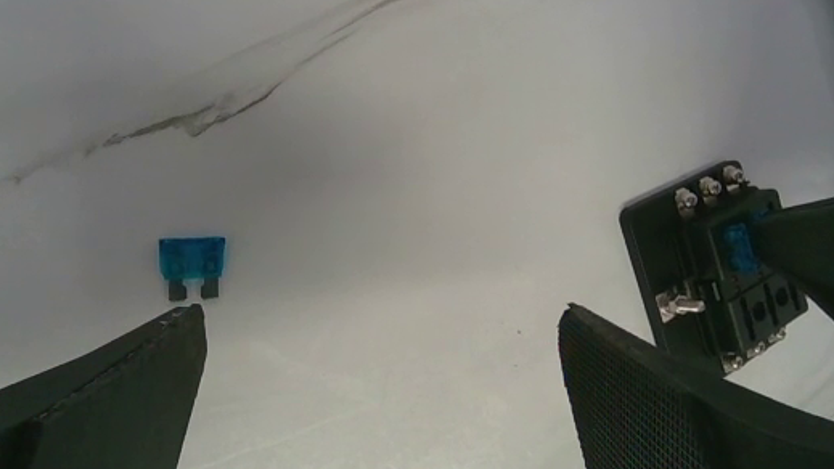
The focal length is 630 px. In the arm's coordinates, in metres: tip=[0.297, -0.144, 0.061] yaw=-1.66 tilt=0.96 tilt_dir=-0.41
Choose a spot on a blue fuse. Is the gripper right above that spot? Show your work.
Blue fuse: pixel (185, 259)
Going straight down, the gripper lands at: (291, 298)
Offset right in the picture ≈ -0.032 m
Offset up in the picture ≈ 0.013 m
Picture right, in the arm's axes = (cos(yaw), sin(yaw)) = (cos(-1.66), sin(-1.66)) = (-0.089, -0.996)
Picture up, in the arm's axes = (-sin(yaw), cos(yaw)) = (0.996, -0.089)
Move = offset right × picture right + offset up × picture up = -0.032 × (-0.089, -0.996) + 0.013 × (0.996, -0.089) = (0.016, 0.031) m
Target = tip + move = (0.297, -0.144) + (0.016, 0.031) = (0.313, -0.113) m
Distance to move = √(0.016² + 0.031²) = 0.035 m
Lined up (within 0.02 m)? 0.035 ≥ 0.02, so no
